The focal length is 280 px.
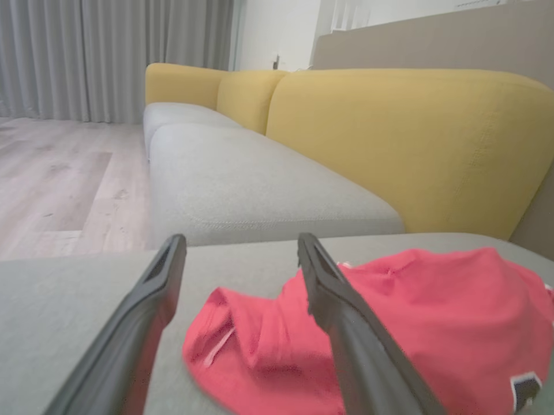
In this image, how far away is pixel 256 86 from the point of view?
1.689 metres

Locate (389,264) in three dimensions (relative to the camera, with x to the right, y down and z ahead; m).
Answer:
(0.102, 0.052, 0.269)

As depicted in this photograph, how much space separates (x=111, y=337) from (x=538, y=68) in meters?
1.085

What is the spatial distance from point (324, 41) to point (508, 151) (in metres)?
1.287

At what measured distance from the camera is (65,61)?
263.5 centimetres

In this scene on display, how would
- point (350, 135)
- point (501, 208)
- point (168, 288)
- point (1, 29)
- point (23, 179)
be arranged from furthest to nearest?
1. point (1, 29)
2. point (23, 179)
3. point (350, 135)
4. point (501, 208)
5. point (168, 288)

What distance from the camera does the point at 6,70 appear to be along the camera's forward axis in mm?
2445

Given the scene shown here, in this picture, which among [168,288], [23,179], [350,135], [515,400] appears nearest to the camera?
[168,288]

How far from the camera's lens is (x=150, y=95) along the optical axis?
2.416 metres

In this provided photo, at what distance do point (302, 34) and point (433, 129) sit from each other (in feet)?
4.805

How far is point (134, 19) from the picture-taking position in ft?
9.105

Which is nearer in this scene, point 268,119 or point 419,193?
point 419,193

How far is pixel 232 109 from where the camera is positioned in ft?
6.841

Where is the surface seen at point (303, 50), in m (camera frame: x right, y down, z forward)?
(0.161, -0.984, 1.832)

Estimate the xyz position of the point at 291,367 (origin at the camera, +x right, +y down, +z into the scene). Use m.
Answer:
(0.010, 0.112, 0.193)

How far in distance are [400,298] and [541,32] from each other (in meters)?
0.948

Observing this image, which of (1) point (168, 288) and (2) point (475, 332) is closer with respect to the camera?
(1) point (168, 288)

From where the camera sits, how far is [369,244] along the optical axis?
17.65 inches

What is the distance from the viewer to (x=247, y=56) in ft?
9.023

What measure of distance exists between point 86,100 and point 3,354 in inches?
138.63

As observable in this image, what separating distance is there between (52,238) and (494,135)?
128.9 centimetres

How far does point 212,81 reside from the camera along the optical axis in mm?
2491

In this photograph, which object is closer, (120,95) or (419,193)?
(419,193)
